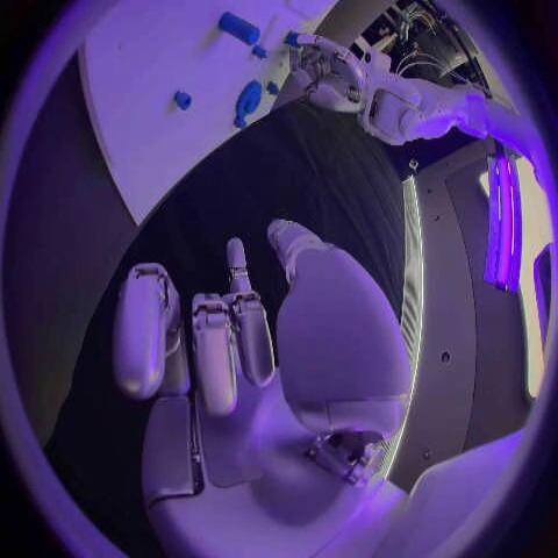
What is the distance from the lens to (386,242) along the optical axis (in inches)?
55.30

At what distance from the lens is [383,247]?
1351 mm

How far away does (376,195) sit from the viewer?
4.574ft

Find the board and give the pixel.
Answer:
(129, 105)
